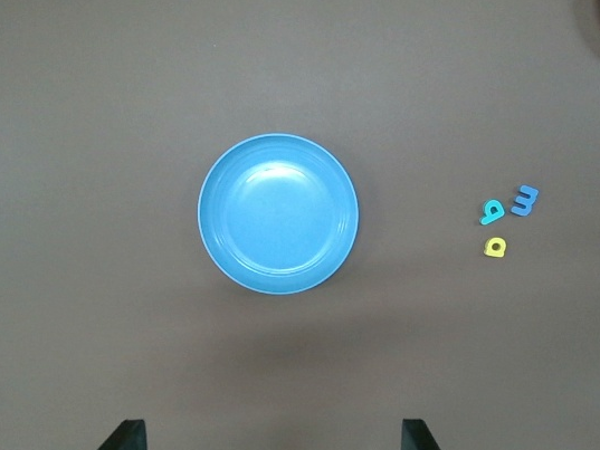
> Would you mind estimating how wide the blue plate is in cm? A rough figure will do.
20
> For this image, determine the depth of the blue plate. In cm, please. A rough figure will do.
54
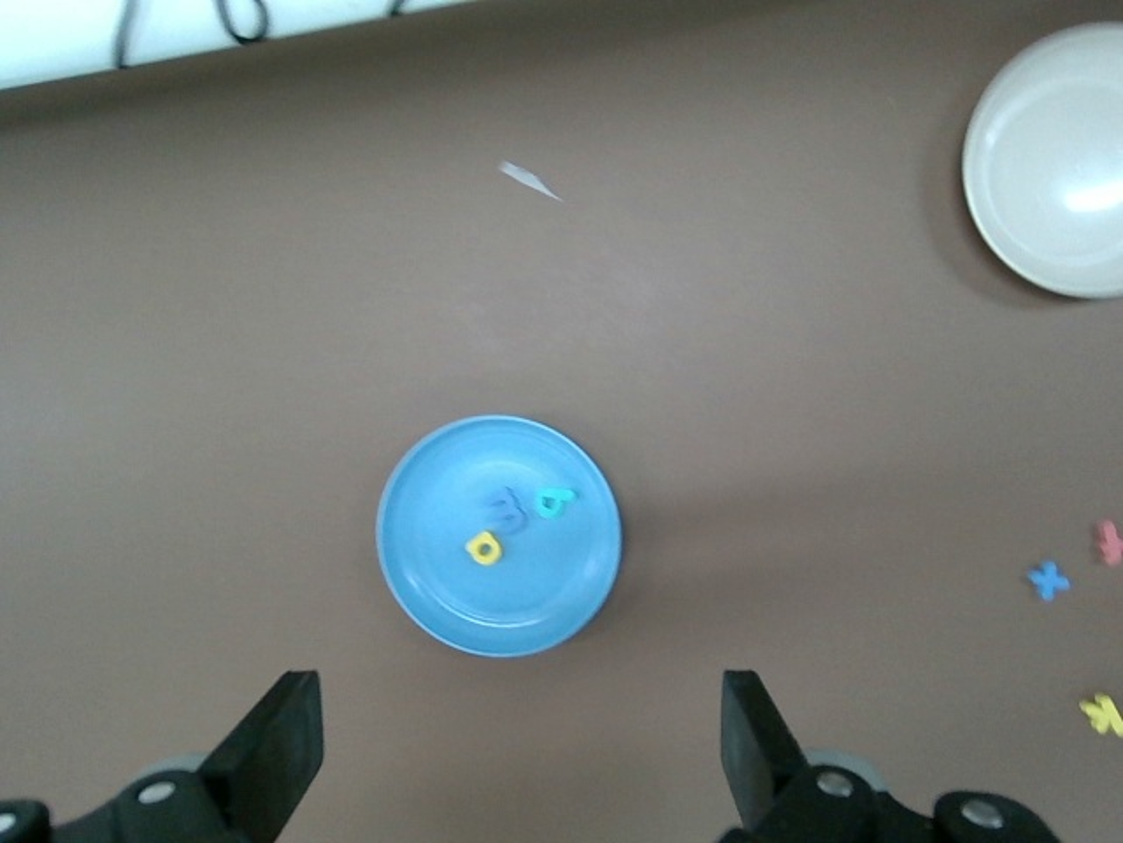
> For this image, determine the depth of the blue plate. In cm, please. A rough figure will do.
56
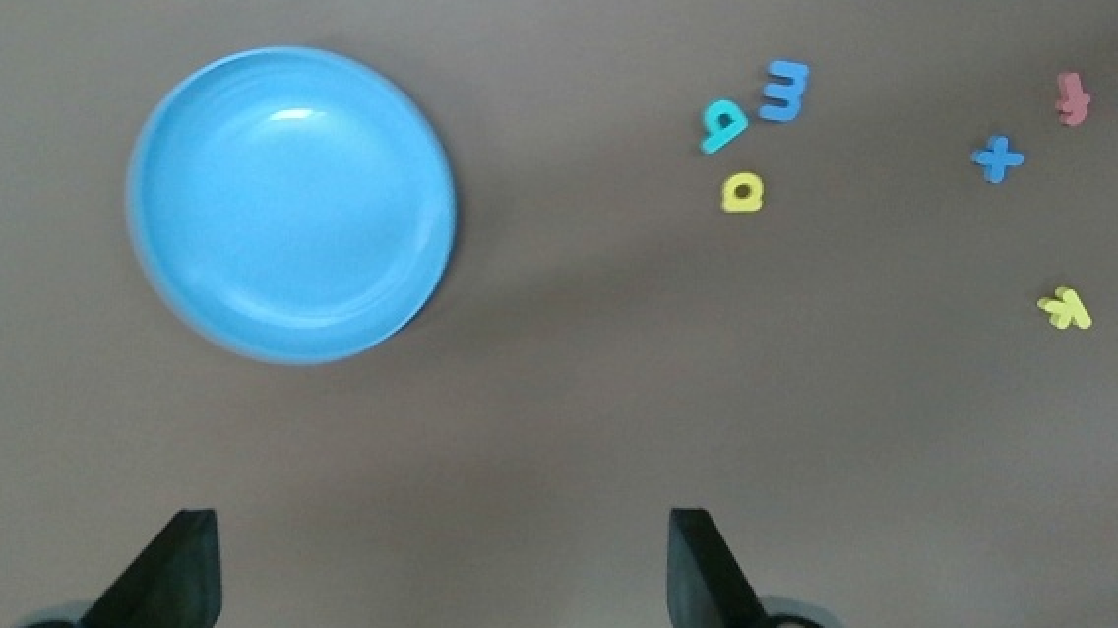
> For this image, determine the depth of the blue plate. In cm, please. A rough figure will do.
48
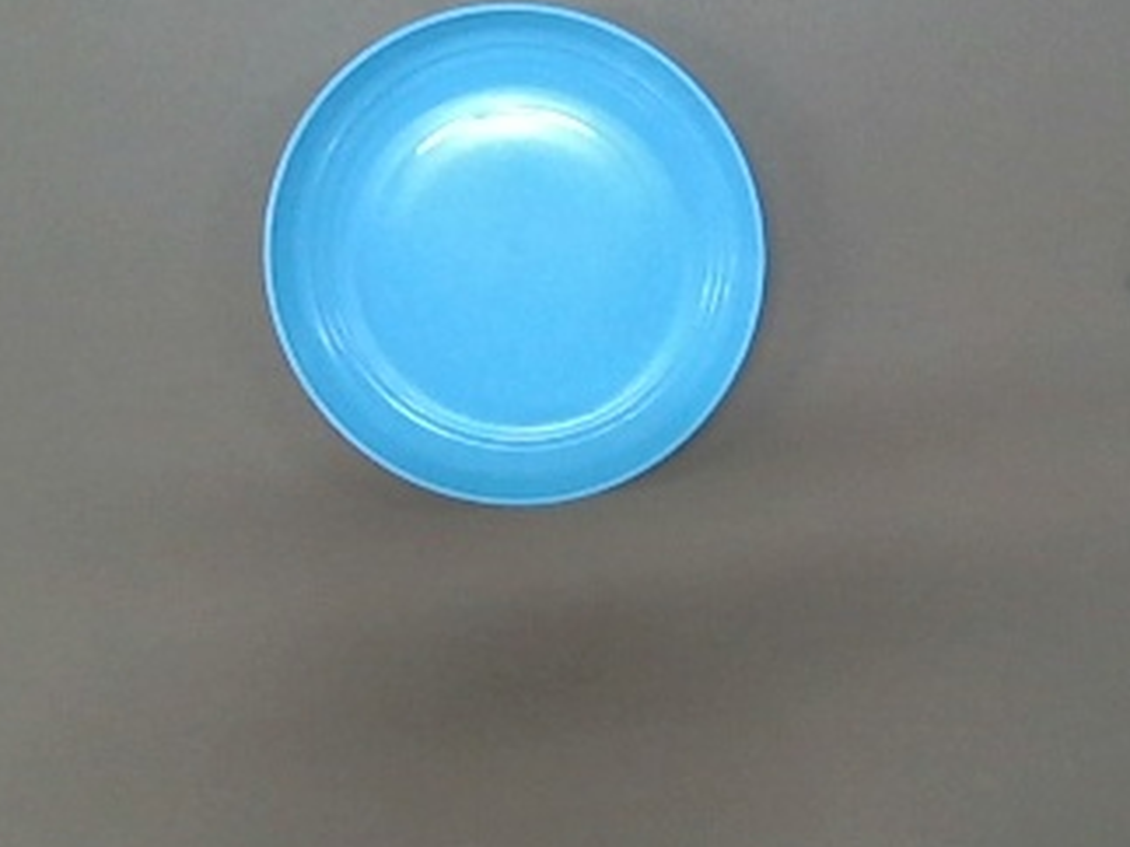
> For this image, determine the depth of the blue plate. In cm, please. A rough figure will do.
55
